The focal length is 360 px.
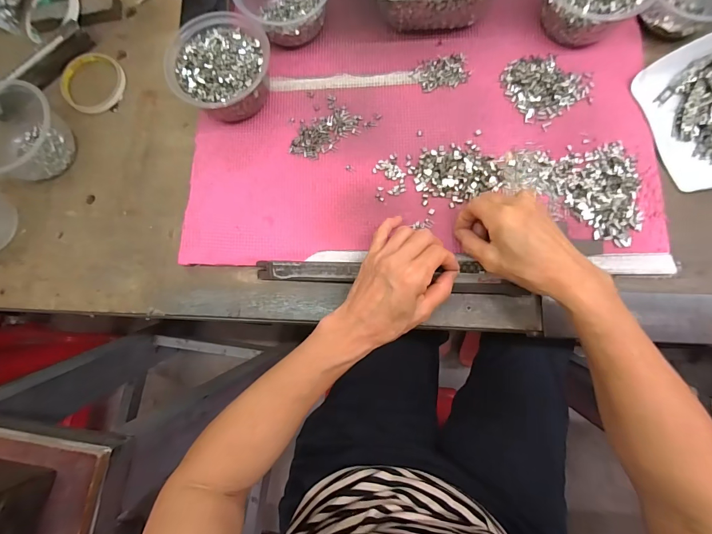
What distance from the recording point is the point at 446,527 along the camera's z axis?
359mm

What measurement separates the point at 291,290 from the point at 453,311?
0.180 metres

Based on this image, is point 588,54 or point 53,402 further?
point 53,402

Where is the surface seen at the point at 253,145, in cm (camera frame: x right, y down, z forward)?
(-12.4, -14.7, 43.1)

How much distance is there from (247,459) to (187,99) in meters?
0.374

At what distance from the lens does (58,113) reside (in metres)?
0.455

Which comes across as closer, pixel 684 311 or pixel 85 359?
pixel 684 311

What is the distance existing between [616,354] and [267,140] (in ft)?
1.347

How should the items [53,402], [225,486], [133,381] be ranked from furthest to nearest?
1. [133,381]
2. [53,402]
3. [225,486]

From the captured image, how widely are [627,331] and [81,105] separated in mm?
655

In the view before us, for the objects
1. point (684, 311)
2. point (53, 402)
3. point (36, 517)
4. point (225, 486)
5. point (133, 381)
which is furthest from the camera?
point (133, 381)

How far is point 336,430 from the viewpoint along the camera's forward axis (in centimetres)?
50.6

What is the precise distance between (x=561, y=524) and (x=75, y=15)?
91.5 cm

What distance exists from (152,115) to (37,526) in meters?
0.500

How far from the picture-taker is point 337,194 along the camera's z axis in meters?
0.410

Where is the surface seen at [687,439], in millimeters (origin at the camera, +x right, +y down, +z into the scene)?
(248, 130, 268)

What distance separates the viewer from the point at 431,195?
39.8 cm

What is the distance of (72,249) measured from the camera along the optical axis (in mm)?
433

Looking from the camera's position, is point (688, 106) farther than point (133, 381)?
No

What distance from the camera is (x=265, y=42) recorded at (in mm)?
394

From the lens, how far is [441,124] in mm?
412

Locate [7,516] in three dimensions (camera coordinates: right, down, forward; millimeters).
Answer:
(-360, 258, 369)

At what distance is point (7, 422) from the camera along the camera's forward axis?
1.555 feet
